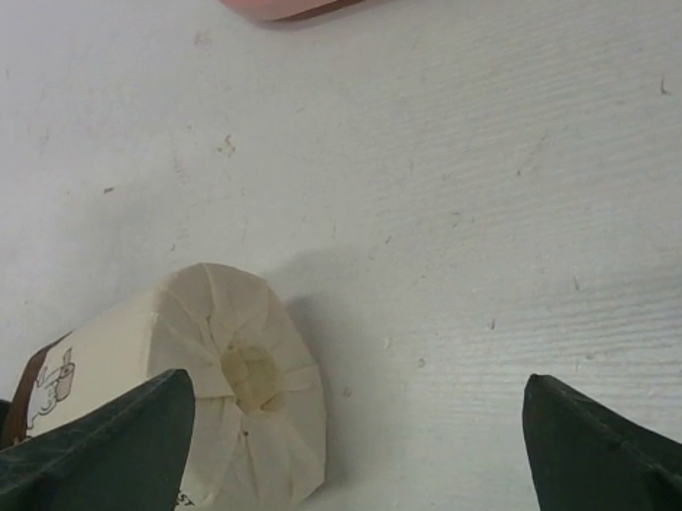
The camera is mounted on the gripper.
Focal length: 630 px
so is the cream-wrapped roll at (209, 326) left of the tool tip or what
yes
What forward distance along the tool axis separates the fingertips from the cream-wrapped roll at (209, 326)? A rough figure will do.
83mm forward.
